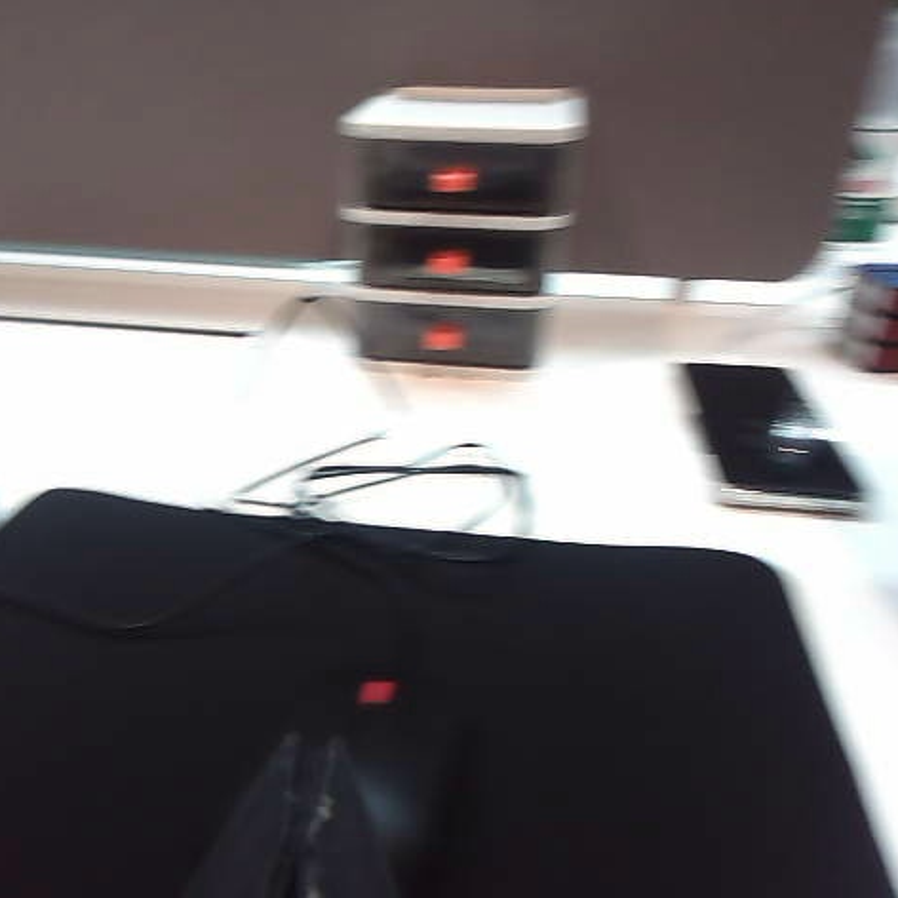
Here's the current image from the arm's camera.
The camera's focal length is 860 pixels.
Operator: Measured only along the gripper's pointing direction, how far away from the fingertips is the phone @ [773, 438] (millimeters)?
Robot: 343 millimeters
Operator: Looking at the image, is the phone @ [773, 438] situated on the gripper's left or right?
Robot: Right
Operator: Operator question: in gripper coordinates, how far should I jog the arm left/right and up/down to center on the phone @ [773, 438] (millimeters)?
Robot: Right 205 millimeters, then down 164 millimeters
